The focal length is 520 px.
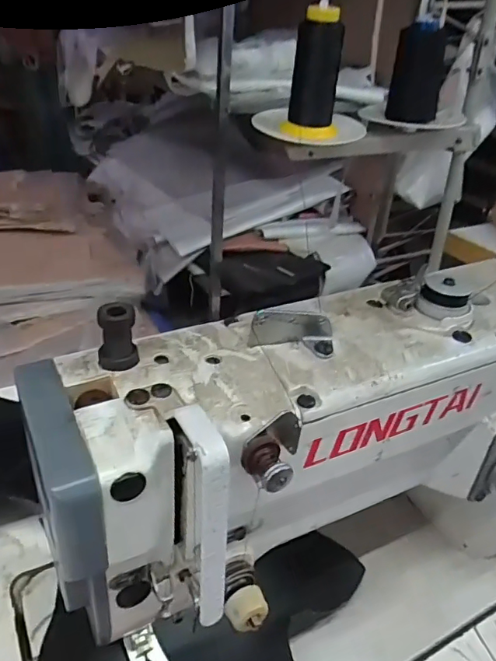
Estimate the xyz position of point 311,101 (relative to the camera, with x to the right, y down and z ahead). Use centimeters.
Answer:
(6.5, -23.4, 52.8)

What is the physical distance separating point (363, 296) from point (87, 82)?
6.364 feet

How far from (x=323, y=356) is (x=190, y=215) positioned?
1.380m

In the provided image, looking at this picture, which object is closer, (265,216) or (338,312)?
(338,312)

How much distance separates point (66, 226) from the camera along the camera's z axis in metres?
1.621

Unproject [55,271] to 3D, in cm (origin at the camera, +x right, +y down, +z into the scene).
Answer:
(-60.7, -18.8, 163.1)

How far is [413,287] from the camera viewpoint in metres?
0.286

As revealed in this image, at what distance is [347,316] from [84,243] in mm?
1531

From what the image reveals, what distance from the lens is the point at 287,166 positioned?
1.587m

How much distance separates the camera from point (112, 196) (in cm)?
179.8

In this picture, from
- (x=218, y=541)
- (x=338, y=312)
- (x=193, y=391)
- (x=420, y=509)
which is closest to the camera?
(x=218, y=541)

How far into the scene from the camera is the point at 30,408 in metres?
0.205

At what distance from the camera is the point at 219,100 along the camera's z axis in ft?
3.900

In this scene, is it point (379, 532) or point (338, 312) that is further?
point (379, 532)

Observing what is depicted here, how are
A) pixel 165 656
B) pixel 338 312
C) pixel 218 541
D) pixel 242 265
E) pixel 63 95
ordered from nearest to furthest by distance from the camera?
pixel 218 541 < pixel 338 312 < pixel 165 656 < pixel 242 265 < pixel 63 95

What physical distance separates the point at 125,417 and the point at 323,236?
4.650 ft

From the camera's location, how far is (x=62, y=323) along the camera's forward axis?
1.462 metres

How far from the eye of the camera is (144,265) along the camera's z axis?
1596 millimetres

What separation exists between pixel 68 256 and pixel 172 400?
1551 mm

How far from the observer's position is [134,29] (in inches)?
69.39

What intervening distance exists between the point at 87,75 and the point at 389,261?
1.295m

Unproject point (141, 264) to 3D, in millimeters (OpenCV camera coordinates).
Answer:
(-331, -206, 1601)
